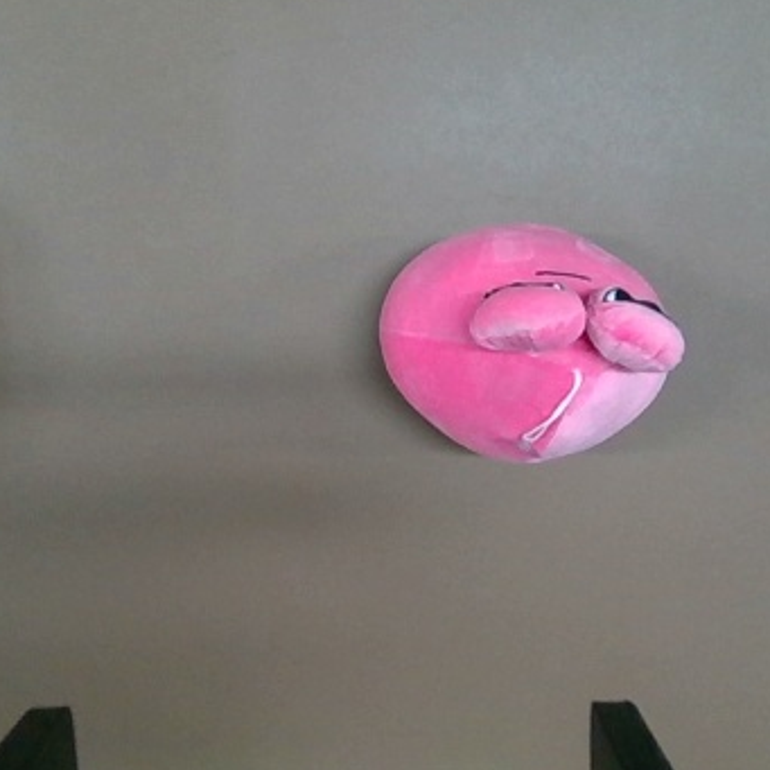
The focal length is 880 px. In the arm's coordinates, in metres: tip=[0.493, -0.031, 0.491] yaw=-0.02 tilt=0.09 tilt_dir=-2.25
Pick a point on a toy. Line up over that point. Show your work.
Toy: pixel (525, 344)
Where the gripper would land: (404, 376)
Gap right in the picture: about 0.066 m
Gap up in the picture: about 0.031 m
Picture right, in the arm's axes = (cos(yaw), sin(yaw)) = (cos(-0.02), sin(-0.02)) = (1.000, -0.020)
Picture up, in the arm's axes = (-sin(yaw), cos(yaw)) = (0.020, 1.000)
Move = gap right * picture right + gap up * picture up = 0.066 * (1.000, -0.020) + 0.031 * (0.020, 1.000) = (0.067, 0.030) m
New position = tip + move = (0.493, -0.031) + (0.067, 0.030) = (0.560, -0.001) m
Distance to move = sqrt(0.067^2 + 0.030^2) = 0.073 m
Lined up before the move (within 0.02 m)? 0.073 >= 0.02, so no
